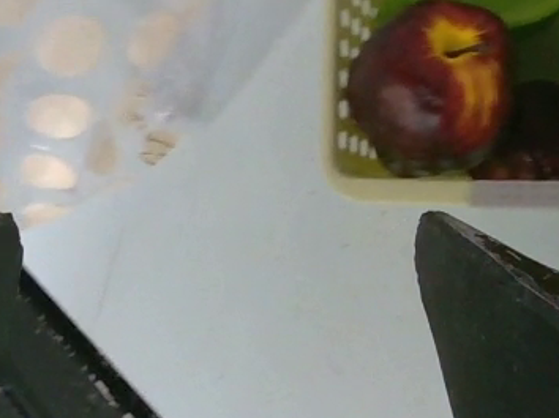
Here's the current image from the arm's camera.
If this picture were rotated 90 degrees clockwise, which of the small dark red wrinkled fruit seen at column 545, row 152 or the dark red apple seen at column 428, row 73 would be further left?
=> the small dark red wrinkled fruit
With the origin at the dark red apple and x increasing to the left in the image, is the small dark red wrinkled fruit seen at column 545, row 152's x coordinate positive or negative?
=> negative
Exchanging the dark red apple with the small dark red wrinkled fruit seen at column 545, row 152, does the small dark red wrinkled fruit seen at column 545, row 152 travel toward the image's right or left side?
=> left
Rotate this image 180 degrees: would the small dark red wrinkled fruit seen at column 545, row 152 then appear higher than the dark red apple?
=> yes
